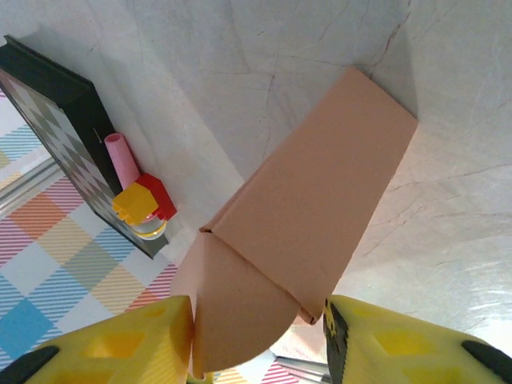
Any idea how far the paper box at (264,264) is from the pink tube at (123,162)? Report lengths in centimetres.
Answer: roughly 34.0 centimetres
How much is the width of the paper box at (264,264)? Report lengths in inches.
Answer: roughly 1.6 inches
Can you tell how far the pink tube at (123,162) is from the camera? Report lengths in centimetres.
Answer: roughly 38.4 centimetres
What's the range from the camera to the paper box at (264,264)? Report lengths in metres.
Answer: roughly 0.090 metres
